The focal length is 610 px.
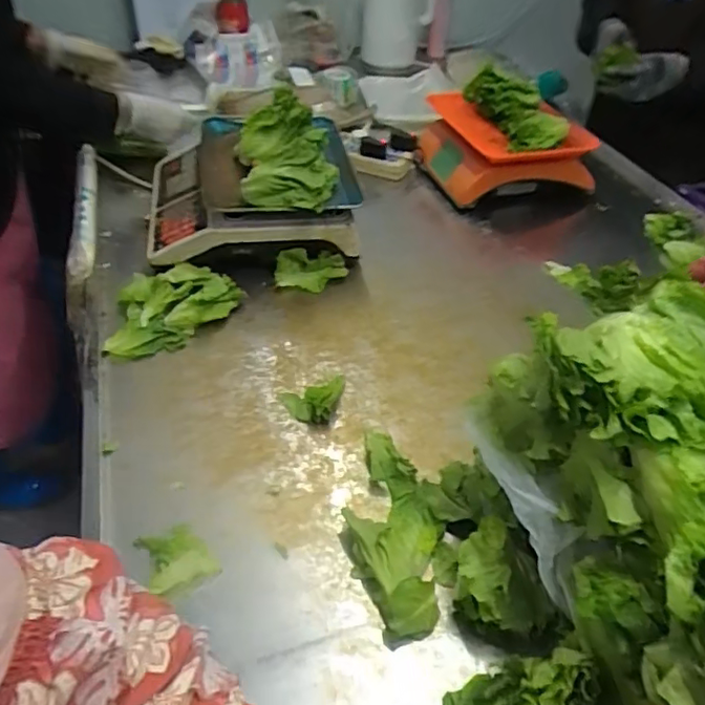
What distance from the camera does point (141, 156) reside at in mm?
1044

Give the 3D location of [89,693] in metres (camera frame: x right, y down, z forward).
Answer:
(-0.132, 0.172, 0.306)

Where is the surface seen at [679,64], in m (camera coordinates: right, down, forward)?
(0.598, -0.527, 1.114)

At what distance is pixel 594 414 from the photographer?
451 mm

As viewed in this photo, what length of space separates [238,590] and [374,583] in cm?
12.5

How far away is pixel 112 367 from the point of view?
74.4cm

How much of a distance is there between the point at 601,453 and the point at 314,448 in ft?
1.07

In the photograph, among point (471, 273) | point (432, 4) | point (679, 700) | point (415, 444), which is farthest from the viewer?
point (432, 4)

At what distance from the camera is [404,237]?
106.1 centimetres

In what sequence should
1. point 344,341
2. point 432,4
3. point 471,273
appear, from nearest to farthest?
point 344,341 → point 471,273 → point 432,4

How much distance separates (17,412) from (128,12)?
969mm

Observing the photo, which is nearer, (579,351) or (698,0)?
(579,351)

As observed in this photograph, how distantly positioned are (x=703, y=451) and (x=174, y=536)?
45.2 cm

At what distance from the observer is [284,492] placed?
2.111ft

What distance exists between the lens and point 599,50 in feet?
3.76

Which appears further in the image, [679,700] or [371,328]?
[371,328]

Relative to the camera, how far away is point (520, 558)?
559 millimetres

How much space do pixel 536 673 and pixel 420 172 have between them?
2.976 feet

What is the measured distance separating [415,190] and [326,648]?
844mm

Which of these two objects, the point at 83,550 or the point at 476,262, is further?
the point at 476,262

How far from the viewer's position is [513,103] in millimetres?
1063

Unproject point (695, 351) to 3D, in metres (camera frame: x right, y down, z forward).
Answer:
(0.278, 0.000, 0.494)

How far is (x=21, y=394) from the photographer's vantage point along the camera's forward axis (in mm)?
1198
